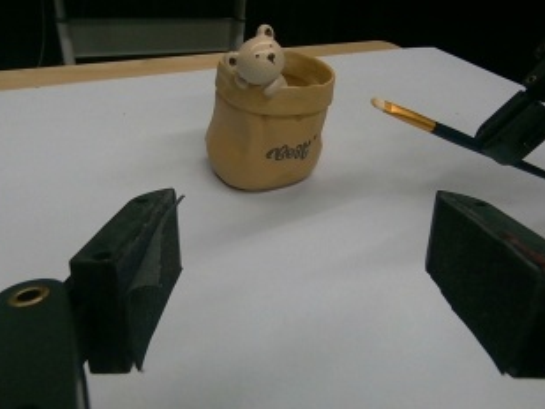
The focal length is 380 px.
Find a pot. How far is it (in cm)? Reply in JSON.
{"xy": [270, 136], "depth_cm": 24.2}
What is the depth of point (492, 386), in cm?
17.7
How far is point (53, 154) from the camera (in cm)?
27.3
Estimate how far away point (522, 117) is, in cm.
22.6
